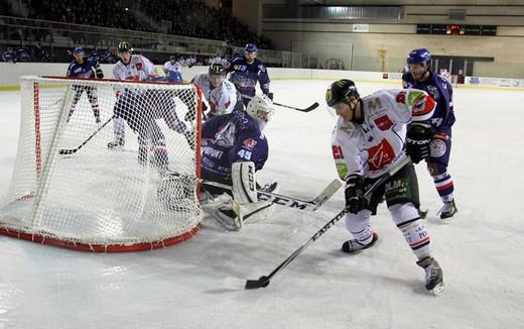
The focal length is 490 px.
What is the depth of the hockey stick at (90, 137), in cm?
322.9
